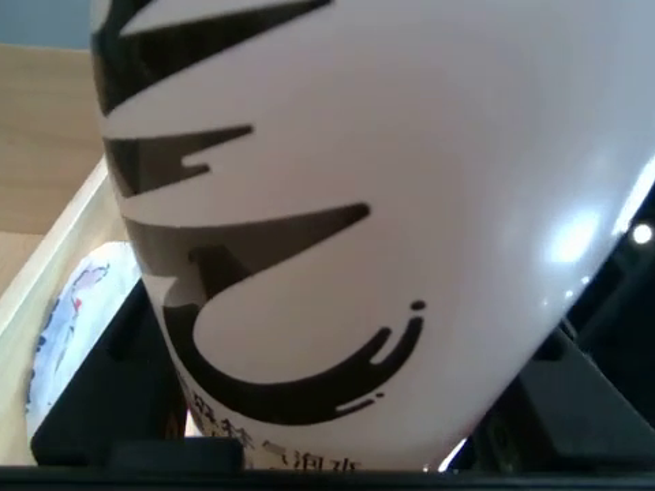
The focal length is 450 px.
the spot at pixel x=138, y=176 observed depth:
0.054 metres
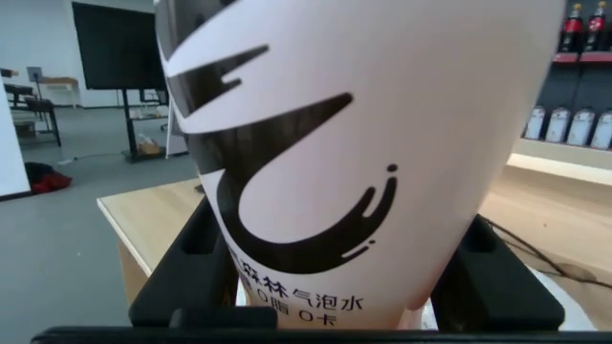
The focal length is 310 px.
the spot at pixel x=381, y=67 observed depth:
0.043 metres
